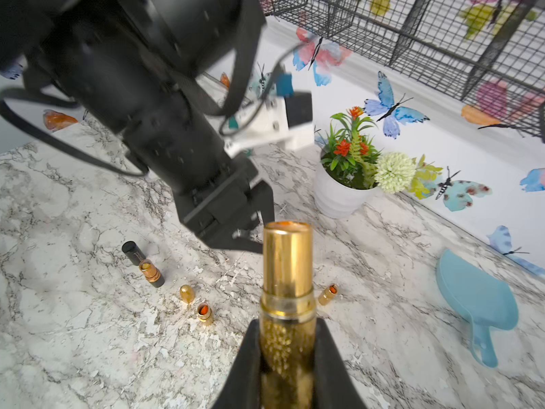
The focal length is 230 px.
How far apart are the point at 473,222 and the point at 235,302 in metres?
0.57

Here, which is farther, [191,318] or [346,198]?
[346,198]

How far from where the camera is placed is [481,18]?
13.49 inches

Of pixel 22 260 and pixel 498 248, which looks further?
pixel 498 248

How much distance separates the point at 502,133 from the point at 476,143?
0.130 feet

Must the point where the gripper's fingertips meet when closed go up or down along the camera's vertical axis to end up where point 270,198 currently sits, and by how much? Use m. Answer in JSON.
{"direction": "up", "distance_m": 0.055}

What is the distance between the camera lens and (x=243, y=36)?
123 millimetres

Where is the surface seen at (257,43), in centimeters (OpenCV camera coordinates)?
(-0.8, -8.4, 12.7)

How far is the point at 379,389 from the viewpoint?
0.33m

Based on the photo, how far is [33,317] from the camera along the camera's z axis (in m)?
0.34

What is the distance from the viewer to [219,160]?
0.17 m

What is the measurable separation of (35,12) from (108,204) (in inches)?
16.93

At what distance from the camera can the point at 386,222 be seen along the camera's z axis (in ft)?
1.67

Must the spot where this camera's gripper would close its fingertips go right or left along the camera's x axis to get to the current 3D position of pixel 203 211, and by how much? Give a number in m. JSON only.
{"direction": "left", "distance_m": 0.053}

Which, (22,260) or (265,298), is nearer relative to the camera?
(265,298)

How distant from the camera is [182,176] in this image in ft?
0.55

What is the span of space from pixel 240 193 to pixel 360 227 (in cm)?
38.8

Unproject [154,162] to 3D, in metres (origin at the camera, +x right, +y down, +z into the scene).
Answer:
(-0.079, -0.027, 0.157)

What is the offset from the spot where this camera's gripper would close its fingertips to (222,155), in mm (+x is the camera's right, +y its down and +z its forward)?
(-41, -84, 79)

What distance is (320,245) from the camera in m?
0.46

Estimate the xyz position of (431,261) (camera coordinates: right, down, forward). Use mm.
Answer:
(330, 111, 464)

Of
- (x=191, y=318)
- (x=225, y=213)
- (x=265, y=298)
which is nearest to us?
(x=265, y=298)

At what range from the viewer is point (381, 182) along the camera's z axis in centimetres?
37.4

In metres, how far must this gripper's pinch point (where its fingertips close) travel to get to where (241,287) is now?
0.31

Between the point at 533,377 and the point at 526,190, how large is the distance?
0.31 m

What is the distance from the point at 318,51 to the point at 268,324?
0.60 metres

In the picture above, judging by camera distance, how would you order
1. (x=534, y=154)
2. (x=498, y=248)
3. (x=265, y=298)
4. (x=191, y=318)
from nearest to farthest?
(x=265, y=298) → (x=191, y=318) → (x=534, y=154) → (x=498, y=248)
